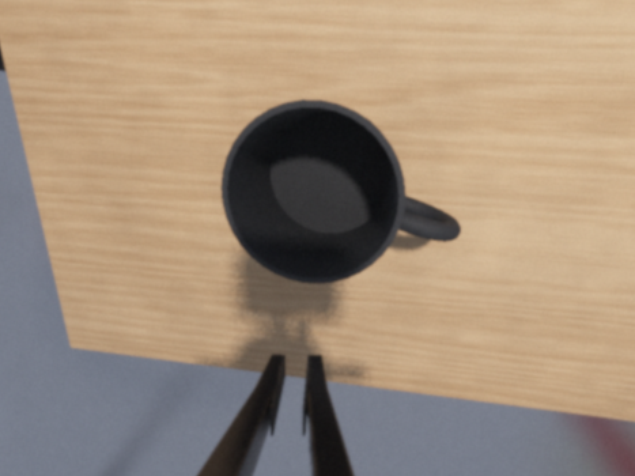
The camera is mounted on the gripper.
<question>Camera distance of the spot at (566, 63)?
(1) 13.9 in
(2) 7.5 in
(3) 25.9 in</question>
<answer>2</answer>
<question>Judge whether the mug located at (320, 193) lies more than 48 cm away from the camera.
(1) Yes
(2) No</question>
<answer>2</answer>
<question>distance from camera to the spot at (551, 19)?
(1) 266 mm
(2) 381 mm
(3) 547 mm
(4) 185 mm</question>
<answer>4</answer>
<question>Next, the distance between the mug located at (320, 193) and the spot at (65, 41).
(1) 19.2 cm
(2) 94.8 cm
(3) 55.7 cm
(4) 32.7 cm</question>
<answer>1</answer>
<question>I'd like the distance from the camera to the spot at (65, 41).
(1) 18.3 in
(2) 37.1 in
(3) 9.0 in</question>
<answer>3</answer>
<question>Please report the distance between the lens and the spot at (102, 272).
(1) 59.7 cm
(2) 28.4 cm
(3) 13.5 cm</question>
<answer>2</answer>
